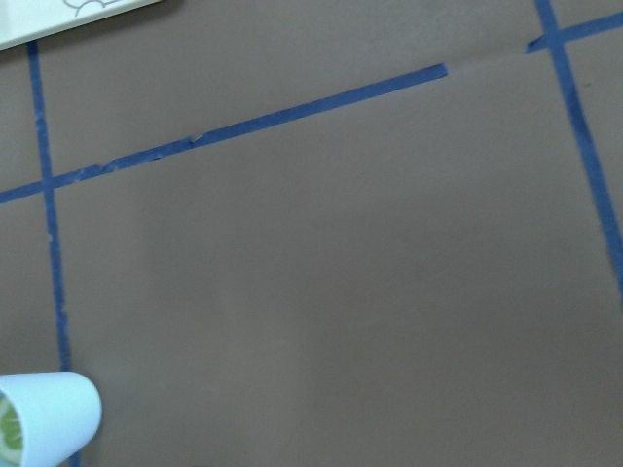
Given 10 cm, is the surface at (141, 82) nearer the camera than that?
No.
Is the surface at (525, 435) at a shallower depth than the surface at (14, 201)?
Yes.
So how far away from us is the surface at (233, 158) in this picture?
Approximately 34.1 cm.
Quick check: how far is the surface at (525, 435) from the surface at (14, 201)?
Approximately 42.1 cm.
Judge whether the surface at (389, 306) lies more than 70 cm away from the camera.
No.
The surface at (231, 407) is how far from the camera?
Approximately 31.8 cm.
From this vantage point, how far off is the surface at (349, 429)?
Approximately 30.2 cm.
